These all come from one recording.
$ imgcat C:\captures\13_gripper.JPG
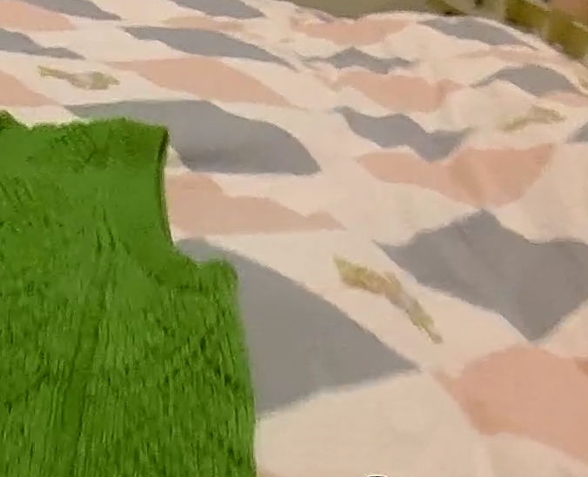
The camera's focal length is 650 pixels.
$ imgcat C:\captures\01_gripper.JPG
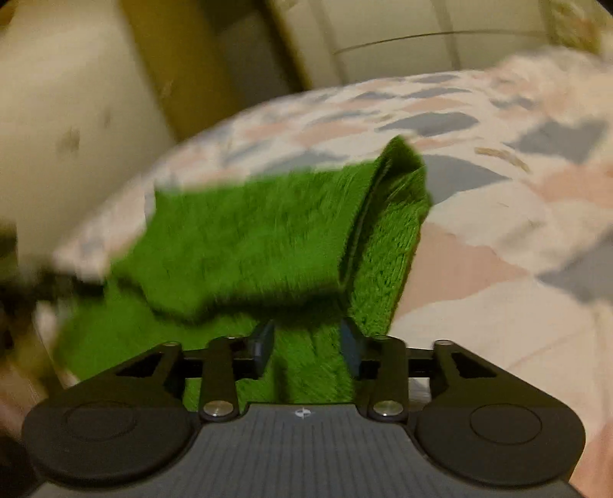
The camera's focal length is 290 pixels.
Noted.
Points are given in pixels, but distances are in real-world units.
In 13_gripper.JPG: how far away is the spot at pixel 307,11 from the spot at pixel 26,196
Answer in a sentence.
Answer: As the crow flies, the spot at pixel 26,196 to the spot at pixel 307,11 is 91.1 centimetres.
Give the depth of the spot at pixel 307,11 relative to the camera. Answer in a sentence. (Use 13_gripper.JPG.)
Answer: From the lens, the spot at pixel 307,11 is about 114.5 centimetres away.
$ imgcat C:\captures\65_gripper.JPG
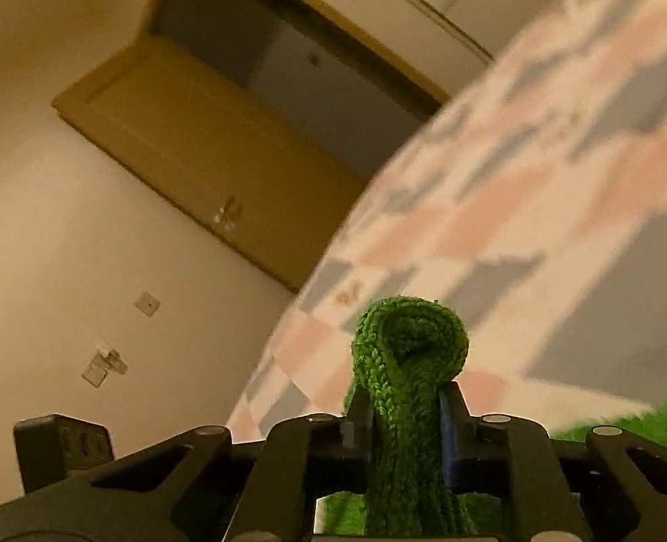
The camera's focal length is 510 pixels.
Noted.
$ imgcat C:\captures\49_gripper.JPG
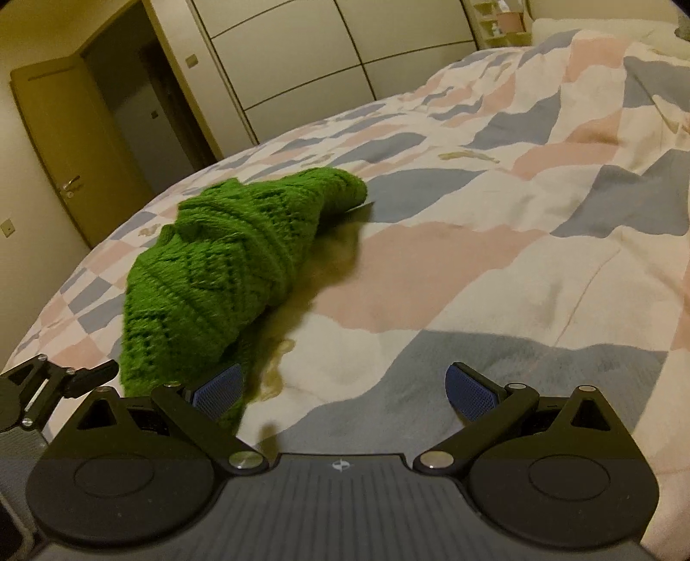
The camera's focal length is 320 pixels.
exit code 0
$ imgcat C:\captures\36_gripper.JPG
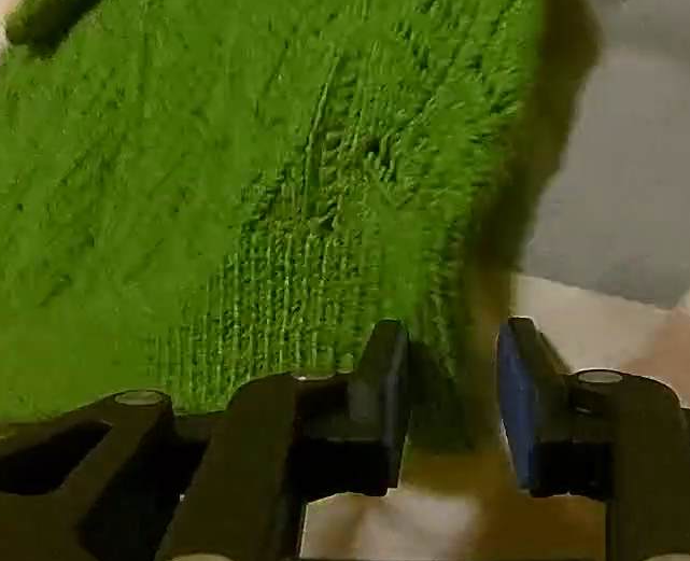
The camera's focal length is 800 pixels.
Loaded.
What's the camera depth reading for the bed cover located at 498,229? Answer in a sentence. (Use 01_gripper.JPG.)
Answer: The bed cover located at 498,229 is at a depth of 19.7 centimetres.
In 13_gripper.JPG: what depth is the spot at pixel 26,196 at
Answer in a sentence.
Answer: In camera coordinates, the spot at pixel 26,196 has a depth of 34.3 centimetres.
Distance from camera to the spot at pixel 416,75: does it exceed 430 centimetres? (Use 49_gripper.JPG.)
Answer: no
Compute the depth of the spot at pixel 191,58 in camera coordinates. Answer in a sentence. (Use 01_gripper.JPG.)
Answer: As far as I can tell, the spot at pixel 191,58 is 184.9 centimetres from the camera.
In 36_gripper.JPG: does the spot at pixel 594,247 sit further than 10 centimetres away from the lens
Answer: yes
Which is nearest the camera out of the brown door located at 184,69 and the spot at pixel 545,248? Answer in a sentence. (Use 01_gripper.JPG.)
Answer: For the brown door located at 184,69 versus the spot at pixel 545,248, closer to the camera is the spot at pixel 545,248.
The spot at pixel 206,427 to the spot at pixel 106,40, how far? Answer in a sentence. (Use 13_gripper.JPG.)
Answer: The distance of the spot at pixel 206,427 from the spot at pixel 106,40 is about 58.4 centimetres.
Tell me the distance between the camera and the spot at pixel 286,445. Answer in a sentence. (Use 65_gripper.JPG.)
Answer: The picture puts the spot at pixel 286,445 at a depth of 8.6 centimetres.
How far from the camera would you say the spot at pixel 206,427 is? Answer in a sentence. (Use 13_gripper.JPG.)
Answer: The spot at pixel 206,427 appears at a camera distance of 22.6 centimetres.
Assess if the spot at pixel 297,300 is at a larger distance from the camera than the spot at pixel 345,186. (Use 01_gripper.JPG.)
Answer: no
